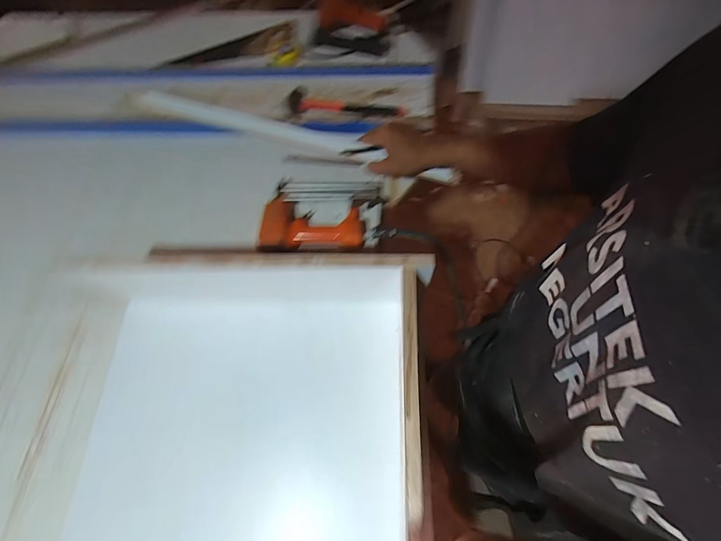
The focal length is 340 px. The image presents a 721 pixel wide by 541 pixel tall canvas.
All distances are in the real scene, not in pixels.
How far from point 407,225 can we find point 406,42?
0.763m

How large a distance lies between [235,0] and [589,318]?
139.2 centimetres

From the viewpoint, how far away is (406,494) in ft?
1.168

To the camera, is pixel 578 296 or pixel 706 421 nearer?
pixel 706 421

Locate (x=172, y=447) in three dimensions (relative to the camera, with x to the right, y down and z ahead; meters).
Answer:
(-0.359, 0.339, 0.646)

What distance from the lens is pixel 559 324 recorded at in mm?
306

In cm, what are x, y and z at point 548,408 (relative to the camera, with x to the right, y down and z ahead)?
(17.7, 13.0, 31.7)

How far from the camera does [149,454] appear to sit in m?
0.631

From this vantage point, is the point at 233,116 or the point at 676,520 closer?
the point at 676,520

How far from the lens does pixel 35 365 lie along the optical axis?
59.8cm

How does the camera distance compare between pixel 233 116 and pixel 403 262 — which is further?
pixel 233 116

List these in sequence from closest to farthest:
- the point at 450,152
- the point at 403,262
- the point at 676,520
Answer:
the point at 676,520 → the point at 403,262 → the point at 450,152

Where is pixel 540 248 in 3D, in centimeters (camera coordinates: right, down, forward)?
(75.6, -9.2, 141.5)

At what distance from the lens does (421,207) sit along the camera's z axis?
150.4 cm

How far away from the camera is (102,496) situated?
595mm

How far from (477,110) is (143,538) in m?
1.872

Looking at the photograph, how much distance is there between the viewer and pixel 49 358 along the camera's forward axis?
23.20 inches

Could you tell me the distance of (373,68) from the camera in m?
0.804

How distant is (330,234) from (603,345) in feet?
1.595

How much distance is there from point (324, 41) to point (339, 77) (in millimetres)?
176

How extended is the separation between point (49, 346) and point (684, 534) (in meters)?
0.831

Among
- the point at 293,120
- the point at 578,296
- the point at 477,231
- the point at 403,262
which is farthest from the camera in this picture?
the point at 477,231

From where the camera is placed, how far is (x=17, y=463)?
56.6cm
